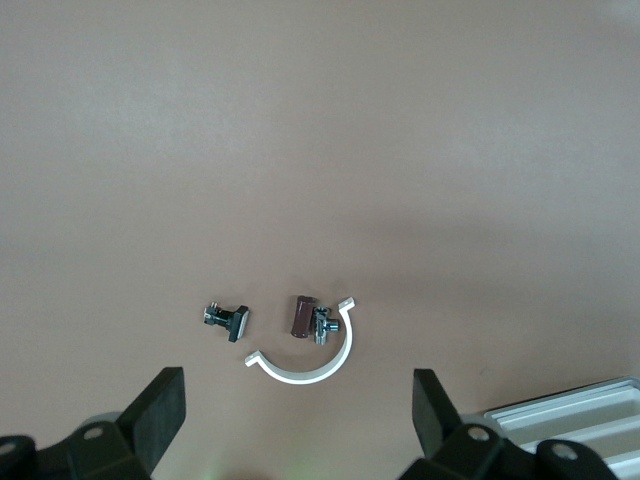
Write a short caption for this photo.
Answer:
Small parts between gripper fingers
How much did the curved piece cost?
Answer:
The photo doesn't show what the curved piece cost, so I can't tell.
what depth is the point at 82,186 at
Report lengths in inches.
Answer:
21.7 inches
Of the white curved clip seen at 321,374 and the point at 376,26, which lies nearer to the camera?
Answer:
the point at 376,26
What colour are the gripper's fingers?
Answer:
The gripper's fingers are black.
